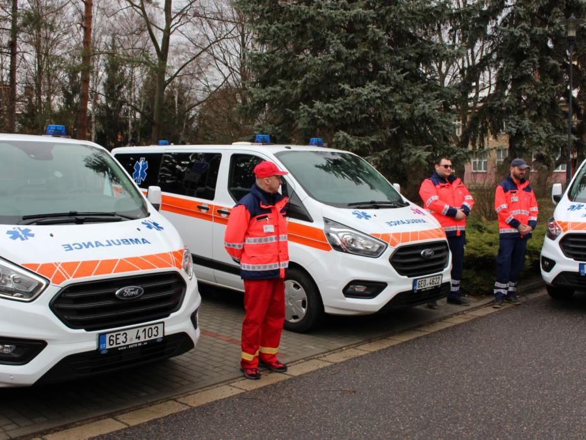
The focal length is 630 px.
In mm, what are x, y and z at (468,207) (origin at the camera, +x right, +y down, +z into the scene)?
(2191, -158, 7897)

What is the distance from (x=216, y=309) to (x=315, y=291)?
1832mm

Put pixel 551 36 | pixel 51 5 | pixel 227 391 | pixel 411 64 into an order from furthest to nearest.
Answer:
1. pixel 51 5
2. pixel 551 36
3. pixel 411 64
4. pixel 227 391

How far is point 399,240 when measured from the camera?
253 inches

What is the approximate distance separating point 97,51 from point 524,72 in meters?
13.5

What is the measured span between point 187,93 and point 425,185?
86.2ft

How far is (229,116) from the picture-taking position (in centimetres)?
2738

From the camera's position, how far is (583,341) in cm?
637

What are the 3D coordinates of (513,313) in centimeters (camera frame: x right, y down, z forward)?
(271, 114, 777)

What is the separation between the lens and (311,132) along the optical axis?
1479 centimetres

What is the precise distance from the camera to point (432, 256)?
6726mm

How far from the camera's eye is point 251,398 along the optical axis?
16.0 ft

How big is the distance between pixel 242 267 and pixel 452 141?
11.9m

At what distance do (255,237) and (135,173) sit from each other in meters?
4.17

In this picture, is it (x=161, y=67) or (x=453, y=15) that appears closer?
(x=453, y=15)

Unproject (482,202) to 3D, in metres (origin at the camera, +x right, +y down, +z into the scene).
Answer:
(4.34, -0.41, 14.50)

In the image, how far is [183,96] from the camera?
32.0m

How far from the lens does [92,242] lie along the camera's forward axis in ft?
14.7

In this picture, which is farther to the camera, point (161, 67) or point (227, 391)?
point (161, 67)

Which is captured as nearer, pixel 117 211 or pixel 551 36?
pixel 117 211

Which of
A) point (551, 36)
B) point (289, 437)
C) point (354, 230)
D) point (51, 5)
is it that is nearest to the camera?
point (289, 437)

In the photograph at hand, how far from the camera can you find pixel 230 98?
3042 centimetres

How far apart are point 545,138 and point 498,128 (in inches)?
68.8
